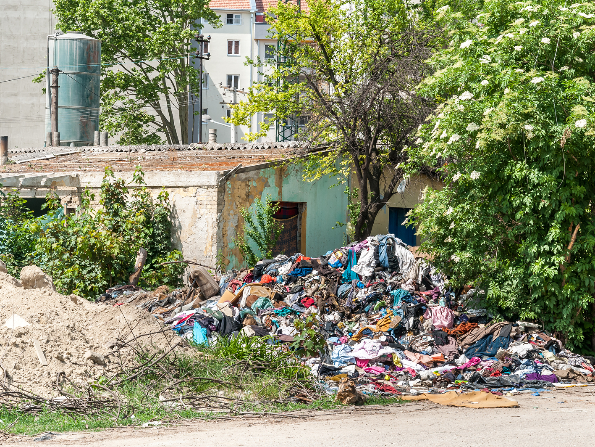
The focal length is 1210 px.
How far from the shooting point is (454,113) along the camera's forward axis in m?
16.4

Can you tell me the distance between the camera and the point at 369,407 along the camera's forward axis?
1238 cm

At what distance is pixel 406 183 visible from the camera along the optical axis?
112ft

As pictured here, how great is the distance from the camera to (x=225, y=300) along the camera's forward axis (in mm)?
20620

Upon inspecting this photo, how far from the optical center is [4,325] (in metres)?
14.0

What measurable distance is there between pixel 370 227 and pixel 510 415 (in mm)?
19959

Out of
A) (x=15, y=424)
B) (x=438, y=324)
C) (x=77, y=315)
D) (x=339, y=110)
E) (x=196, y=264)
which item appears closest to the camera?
(x=15, y=424)

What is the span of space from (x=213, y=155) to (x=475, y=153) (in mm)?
16290

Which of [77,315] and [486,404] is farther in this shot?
[77,315]

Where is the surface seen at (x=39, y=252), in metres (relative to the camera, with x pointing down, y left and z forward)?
(0.59, 5.28, 24.81)

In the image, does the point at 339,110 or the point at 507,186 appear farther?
the point at 339,110

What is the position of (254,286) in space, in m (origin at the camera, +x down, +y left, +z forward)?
(1.10, 0.76, 21.39)

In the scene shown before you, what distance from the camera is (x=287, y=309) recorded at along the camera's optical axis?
19734 mm

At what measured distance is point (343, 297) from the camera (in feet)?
70.2

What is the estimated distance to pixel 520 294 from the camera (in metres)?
17.2

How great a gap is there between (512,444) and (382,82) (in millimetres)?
19266

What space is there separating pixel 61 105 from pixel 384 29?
64.1 feet

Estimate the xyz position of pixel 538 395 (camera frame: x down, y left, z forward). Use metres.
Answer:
(1.99, -2.79, 14.07)

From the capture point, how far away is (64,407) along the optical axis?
11070 mm

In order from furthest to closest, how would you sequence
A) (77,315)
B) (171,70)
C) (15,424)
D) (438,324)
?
1. (171,70)
2. (438,324)
3. (77,315)
4. (15,424)

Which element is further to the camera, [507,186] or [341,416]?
[507,186]

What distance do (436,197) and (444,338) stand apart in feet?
6.89

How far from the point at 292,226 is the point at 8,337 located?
19.5 meters
